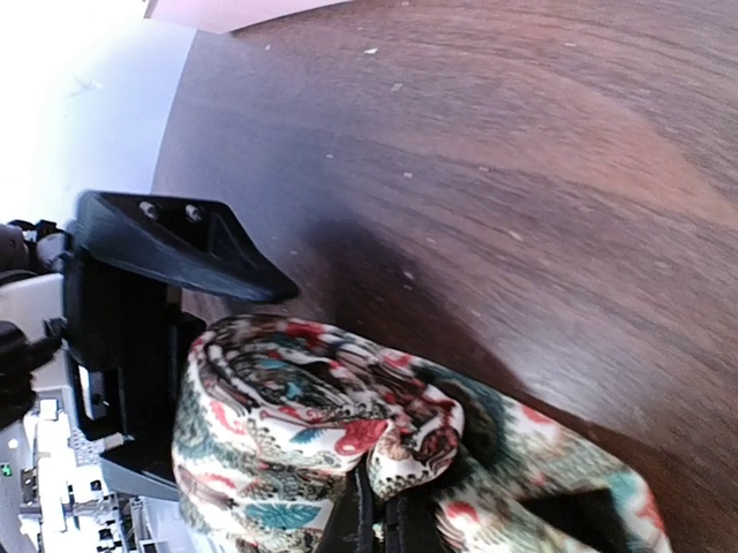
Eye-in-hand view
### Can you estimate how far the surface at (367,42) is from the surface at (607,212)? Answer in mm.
Close to 115 mm.

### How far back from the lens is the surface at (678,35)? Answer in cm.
Approximately 5.5 cm.

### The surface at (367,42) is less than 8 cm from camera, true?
no

